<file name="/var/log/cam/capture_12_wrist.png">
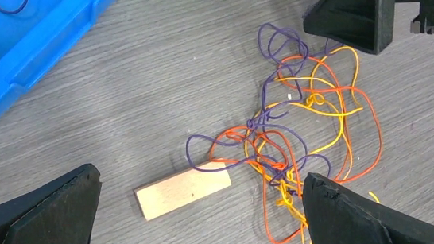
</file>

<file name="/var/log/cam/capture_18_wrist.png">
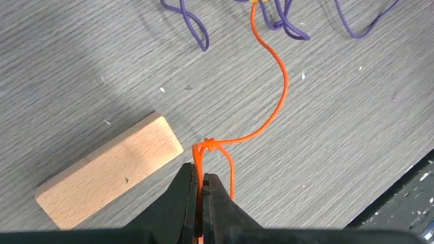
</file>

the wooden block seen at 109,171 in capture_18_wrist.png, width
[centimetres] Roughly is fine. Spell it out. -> Three centimetres.
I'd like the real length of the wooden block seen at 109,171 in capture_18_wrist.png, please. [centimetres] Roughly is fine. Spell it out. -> Seven centimetres.
